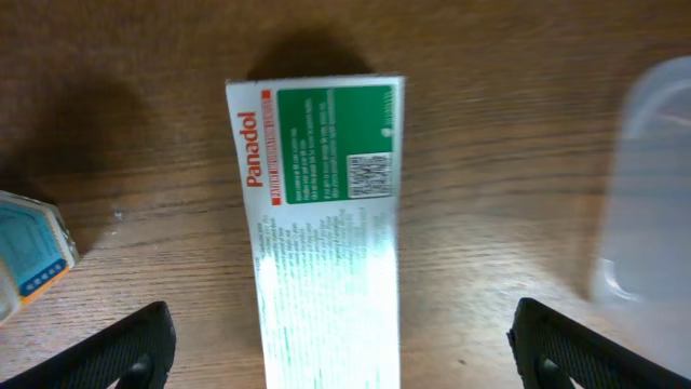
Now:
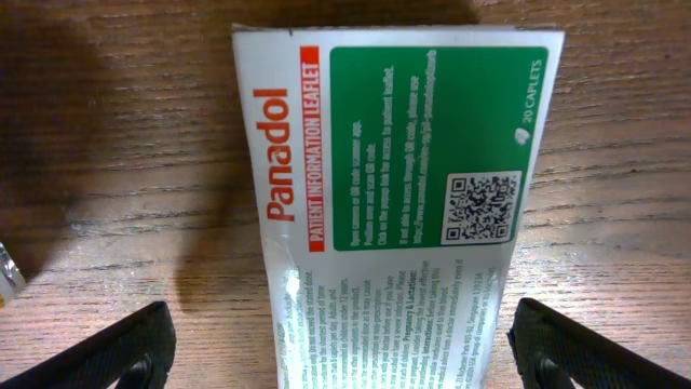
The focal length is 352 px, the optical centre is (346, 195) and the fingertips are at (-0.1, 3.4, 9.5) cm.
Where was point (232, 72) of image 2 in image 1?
[225, 106]
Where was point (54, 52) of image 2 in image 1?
[114, 100]
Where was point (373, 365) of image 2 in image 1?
[318, 285]
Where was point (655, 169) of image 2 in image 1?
[505, 158]
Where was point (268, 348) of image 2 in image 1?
[251, 305]
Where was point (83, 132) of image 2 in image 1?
[127, 148]
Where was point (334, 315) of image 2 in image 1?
[290, 247]
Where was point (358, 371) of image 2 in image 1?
[309, 290]
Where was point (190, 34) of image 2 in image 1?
[198, 86]
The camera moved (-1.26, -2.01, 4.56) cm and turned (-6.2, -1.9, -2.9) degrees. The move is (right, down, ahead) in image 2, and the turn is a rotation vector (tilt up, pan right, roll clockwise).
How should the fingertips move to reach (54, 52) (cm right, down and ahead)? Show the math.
Same point in image 1: (114, 100)
Lens distortion: small
Corrected for the turn = (114, 100) rotated by (6.2, 1.9, 2.9) degrees = (128, 49)
Shift in x = 128 − 54 = 74 px
Pixels from centre = 128 − 346 = -218 px
Depth = (focal length × move right − pixels from centre × move ahead) ÷ shift = (352 × (-1.26) − (-218) × 4.56) ÷ 74 = (-443.52 − (-994.08)) ÷ 74 = 550.56 ÷ 74 = 7.4 cm
Right of the camera ≈ -6.3 cm
Down from the camera ≈ -3.1 cm
Offset = (right, down, depth) − fingertips = (-6.3, -3.1, 7.4) − (-0.1, 3.4, 9.5) = (-6.2, -6.5, -2.1) cm
Would closing now pinch that exact spot? no
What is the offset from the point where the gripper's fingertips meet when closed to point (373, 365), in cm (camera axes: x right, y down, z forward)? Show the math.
Same point in image 1: (318, 285)
Lens distortion: small
Corrected for the turn = (318, 285) rotated by (6.2, 1.9, 2.9) degrees = (327, 244)
Shift in y = 244 − 365 = -121 px
Pixels from centre = 244 − 195 = 49 px
Depth = (focal length × move down − pixels from centre × move ahead) ÷ shift = (352 × (-2.01) − 49 × 4.56) ÷ (-121) = (-707.52 − 223.44) ÷ (-121) = -930.96 ÷ (-121) = 7.7 cm
Right of the camera = (x − centre x) × depth ÷ focal length = (373 − 346) × 7.7 ÷ 352 = 0.6 cm
Down from the camera = (y − centre y) × depth ÷ focal length = (365 − 195) × 7.7 ÷ 352 = 3.7 cm
Offset = (right, down, depth) − fingertips = (0.6, 3.7, 7.7) − (-0.1, 3.4, 9.5) = (0.7, 0.3, -1.8) cm
Would closing now pinch that exact spot? yes
